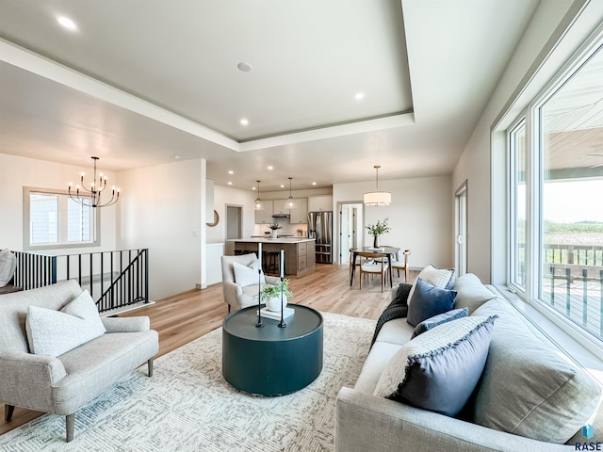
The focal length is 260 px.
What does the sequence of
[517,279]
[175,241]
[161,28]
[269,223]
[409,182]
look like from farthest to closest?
[269,223] > [409,182] > [175,241] > [517,279] > [161,28]

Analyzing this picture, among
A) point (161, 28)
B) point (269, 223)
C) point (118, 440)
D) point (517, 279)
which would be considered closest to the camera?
point (118, 440)

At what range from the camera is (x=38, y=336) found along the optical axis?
170 cm

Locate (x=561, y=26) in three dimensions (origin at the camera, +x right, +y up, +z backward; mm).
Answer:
(1397, 1072, -1423)

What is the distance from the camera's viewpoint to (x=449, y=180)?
7371 mm

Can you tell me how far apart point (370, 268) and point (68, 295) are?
458cm

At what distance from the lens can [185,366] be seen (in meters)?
2.40

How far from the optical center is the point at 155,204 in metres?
5.96

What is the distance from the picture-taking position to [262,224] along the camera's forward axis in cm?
1059

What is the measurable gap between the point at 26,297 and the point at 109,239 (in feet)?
18.2

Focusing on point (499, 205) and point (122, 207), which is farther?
point (122, 207)

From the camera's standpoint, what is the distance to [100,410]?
183 centimetres

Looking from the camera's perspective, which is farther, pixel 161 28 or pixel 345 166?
pixel 345 166

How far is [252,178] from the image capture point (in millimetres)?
7734

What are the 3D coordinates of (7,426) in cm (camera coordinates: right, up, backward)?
(-190, -130, -171)

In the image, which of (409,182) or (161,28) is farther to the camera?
(409,182)

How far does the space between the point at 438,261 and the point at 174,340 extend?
23.3 ft

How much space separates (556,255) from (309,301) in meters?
3.38

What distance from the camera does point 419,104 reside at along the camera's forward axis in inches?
121

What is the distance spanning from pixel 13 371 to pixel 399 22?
348cm

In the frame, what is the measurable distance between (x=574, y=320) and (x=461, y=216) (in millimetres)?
5039

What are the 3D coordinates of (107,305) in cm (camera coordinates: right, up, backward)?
(-444, -183, -606)

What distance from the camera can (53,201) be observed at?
18.8ft
